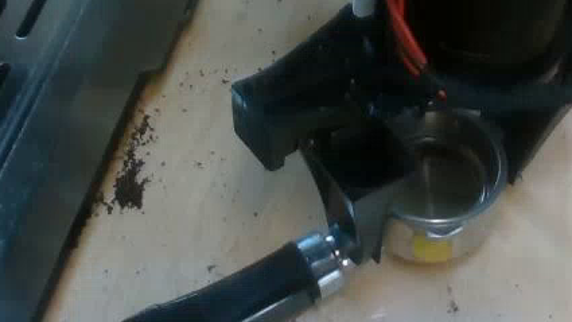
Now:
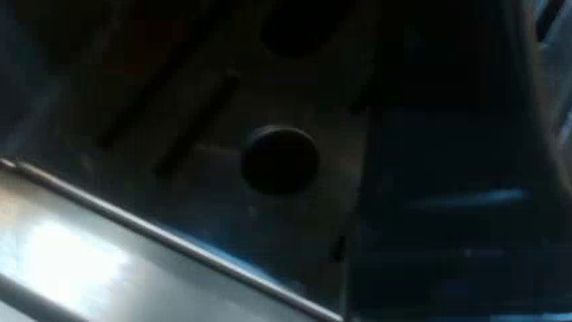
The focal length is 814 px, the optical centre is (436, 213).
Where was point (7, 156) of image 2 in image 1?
out of view
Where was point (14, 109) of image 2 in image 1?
out of view
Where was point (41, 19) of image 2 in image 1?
out of view
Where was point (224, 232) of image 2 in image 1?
out of view
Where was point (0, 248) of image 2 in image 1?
out of view
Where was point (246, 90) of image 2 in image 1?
out of view
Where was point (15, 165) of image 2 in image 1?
out of view
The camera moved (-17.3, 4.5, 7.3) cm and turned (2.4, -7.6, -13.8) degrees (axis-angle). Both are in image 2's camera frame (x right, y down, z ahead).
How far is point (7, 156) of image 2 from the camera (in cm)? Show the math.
Match in image 1: out of view, so can't triangulate
Estimated depth ~ 19.4 cm
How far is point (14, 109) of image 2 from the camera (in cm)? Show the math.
Match in image 1: out of view, so can't triangulate
Estimated depth ~ 19.5 cm
